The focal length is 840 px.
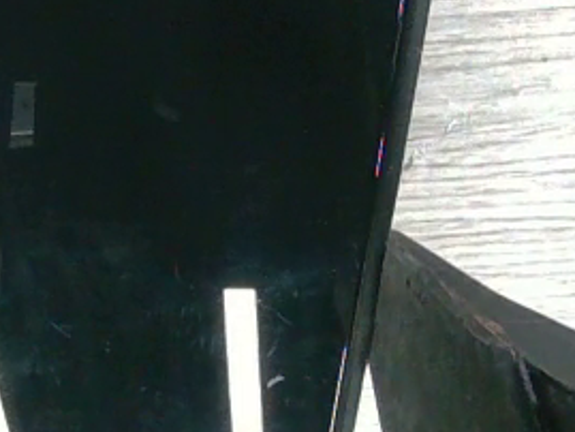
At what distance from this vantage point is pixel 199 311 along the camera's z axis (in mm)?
142

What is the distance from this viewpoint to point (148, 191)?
0.432 ft

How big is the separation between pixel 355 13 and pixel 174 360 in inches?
2.61

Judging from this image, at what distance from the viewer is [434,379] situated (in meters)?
0.11

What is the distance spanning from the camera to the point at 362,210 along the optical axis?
5.41 inches

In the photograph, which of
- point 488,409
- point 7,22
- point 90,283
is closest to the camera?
point 488,409

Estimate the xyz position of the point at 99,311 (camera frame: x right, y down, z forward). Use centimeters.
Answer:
(-3.2, 1.6, 14.0)

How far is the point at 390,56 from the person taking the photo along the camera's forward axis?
0.417ft

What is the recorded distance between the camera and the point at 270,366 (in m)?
0.15

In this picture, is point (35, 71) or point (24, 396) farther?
point (24, 396)

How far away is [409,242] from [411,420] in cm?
2.8

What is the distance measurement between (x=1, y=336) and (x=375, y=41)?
79 mm

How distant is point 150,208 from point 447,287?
0.05 metres

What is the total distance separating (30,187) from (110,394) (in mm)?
42

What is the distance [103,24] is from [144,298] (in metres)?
0.05

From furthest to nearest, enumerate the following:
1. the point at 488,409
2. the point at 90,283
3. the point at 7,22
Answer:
the point at 90,283
the point at 7,22
the point at 488,409

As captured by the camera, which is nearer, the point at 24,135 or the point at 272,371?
the point at 24,135

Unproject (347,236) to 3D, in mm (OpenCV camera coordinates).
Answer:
(9, 3, 139)

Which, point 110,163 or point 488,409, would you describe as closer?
point 488,409

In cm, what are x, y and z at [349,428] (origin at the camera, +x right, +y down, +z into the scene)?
(1.1, 3.8, 15.9)

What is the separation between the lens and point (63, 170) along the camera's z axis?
0.13 metres

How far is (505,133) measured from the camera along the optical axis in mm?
155

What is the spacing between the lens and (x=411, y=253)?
13.1 cm
